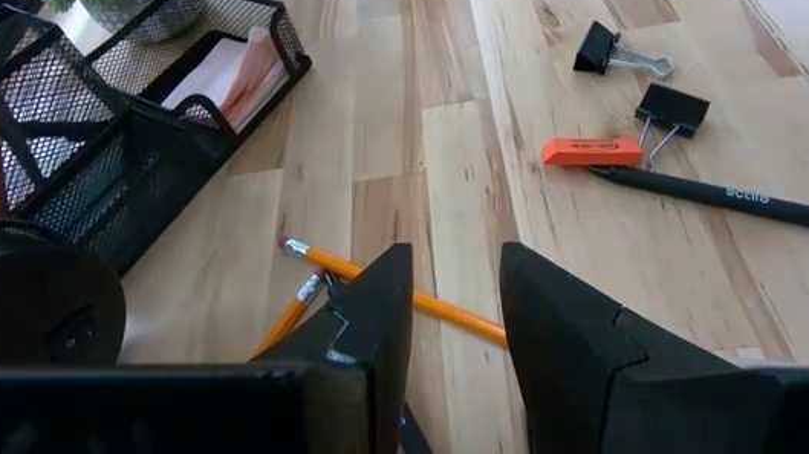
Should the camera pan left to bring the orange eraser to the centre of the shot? no
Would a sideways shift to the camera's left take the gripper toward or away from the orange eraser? away from
